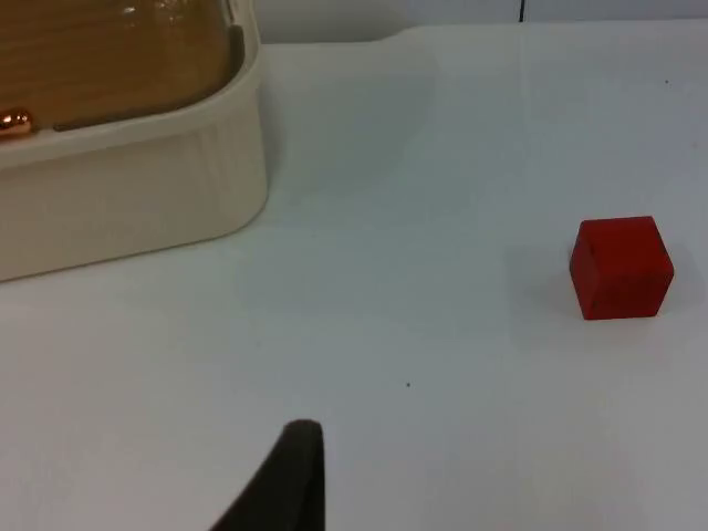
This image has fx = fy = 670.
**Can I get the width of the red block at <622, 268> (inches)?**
Approximately 2.8 in

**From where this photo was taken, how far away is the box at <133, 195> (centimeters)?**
Approximately 49.5 cm

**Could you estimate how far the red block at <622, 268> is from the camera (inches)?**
Approximately 17.6 in

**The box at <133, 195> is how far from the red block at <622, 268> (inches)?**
Approximately 13.6 in

